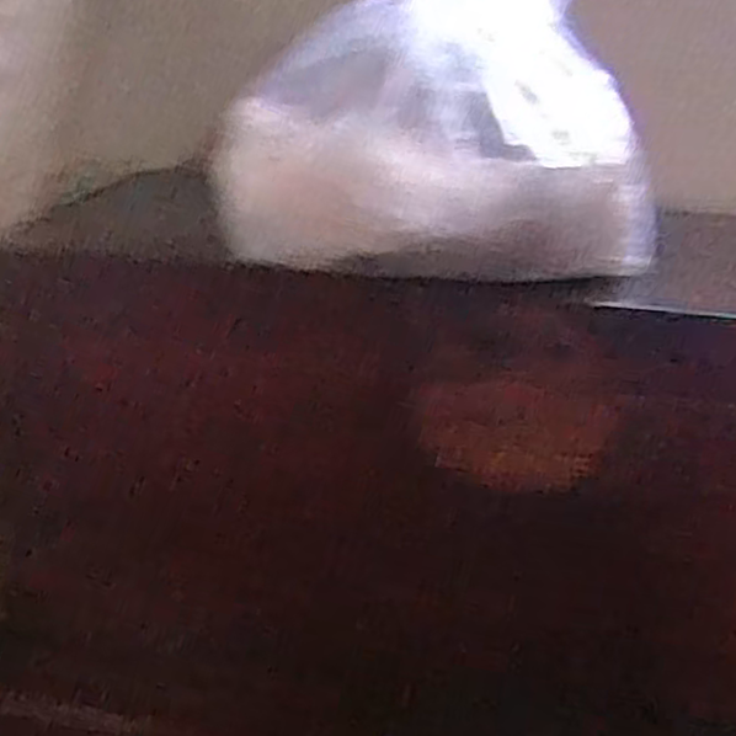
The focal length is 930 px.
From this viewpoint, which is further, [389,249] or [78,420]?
[78,420]

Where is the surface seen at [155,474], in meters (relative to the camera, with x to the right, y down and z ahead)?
(-0.174, 0.087, 0.752)

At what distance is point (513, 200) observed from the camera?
0.607 metres

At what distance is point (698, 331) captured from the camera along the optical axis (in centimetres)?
67.0

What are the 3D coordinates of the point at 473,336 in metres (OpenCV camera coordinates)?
(0.075, -0.023, 0.676)

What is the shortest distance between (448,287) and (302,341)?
0.118 m

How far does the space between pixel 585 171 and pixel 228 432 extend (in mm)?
336

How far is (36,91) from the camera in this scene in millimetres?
720

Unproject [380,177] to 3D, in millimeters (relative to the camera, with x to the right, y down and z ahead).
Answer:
(8, -126, 615)

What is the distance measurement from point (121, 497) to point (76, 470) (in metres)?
0.043

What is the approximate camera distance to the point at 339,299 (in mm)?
668

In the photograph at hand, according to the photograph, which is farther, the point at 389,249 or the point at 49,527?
the point at 49,527

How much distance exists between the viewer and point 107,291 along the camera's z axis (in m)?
0.680

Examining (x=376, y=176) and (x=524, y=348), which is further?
(x=524, y=348)

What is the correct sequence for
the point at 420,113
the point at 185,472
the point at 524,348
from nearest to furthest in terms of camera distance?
the point at 420,113
the point at 524,348
the point at 185,472

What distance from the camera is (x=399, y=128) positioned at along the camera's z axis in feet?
2.017

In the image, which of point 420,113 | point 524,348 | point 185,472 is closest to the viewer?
point 420,113

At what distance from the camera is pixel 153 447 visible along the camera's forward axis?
2.442ft

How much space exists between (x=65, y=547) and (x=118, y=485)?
0.224 ft

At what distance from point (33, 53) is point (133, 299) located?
0.706 feet

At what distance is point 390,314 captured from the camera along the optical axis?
0.670m

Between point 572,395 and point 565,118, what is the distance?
0.201 m

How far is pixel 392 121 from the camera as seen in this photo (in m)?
0.622
